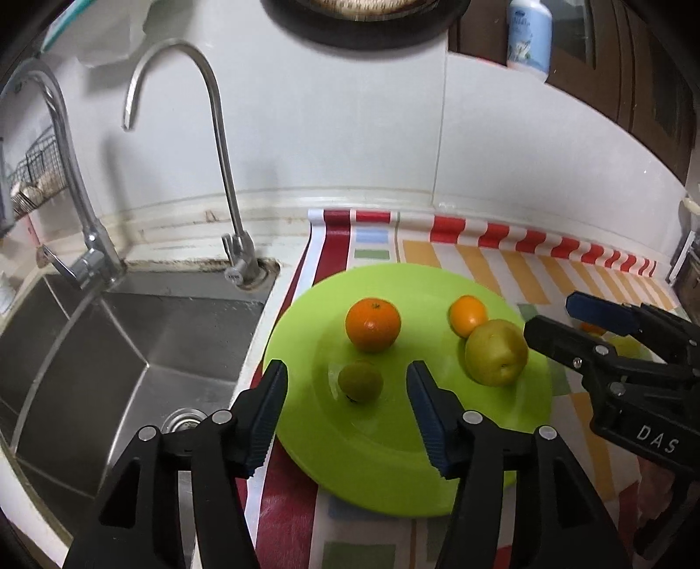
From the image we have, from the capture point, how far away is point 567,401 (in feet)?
0.529

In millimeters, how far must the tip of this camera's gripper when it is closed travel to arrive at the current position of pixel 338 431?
53

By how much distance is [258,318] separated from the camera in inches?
11.40

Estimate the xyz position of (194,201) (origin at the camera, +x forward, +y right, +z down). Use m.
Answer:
(0.335, -0.227, -0.142)

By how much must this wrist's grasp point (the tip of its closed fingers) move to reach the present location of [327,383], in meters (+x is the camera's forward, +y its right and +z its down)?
(0.052, -0.014, 0.025)

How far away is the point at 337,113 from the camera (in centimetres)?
25.5

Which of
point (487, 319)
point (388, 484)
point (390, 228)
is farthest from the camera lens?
point (390, 228)

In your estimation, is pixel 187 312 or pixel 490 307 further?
pixel 187 312

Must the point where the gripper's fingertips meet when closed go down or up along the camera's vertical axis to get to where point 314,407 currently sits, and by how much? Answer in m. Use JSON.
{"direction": "down", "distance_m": 0.036}

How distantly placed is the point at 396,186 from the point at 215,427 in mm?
322

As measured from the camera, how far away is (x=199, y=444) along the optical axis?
61mm

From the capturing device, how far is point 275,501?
124 millimetres

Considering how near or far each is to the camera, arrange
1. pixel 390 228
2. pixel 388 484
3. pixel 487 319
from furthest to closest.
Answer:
pixel 390 228, pixel 487 319, pixel 388 484

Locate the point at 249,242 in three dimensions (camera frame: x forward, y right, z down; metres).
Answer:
(0.279, -0.108, -0.061)

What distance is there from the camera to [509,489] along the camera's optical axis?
119 millimetres

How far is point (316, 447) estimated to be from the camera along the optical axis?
0.455 ft

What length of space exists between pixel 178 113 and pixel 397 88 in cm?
28.3

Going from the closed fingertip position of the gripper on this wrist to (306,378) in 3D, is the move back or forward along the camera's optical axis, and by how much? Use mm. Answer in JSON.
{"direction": "forward", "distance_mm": 48}

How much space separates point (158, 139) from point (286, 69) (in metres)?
0.212

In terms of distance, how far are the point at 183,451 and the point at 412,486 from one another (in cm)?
12.1

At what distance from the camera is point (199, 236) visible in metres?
0.355

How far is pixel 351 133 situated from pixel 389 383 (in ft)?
0.881

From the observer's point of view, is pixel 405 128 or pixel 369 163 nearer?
pixel 405 128

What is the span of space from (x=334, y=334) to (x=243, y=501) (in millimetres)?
144

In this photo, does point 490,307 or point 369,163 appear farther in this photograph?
point 369,163

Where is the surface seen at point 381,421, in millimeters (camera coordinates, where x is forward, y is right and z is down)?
(163, 23, 82)

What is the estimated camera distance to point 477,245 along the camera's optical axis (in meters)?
0.333
